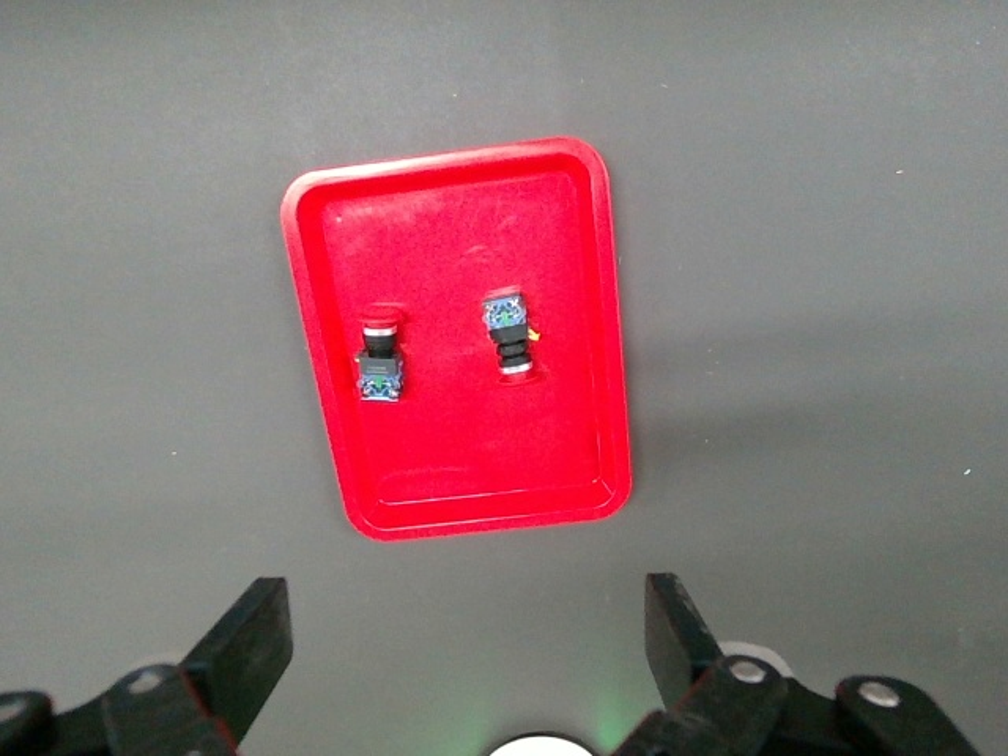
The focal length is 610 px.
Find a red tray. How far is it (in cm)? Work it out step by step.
Pixel: (474, 449)
Endpoints: (439, 155), (488, 529)
Size in the image = sqrt((488 - 439)**2 + (529 - 155)**2) = 377 px
Real size ~ 33.5 cm
Distance from the camera = focal length * real size / size in the image = 610 * 33.5 / 377 = 54.2 cm
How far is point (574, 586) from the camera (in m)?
0.617
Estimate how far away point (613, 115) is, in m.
0.491
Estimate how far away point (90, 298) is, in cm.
53.9
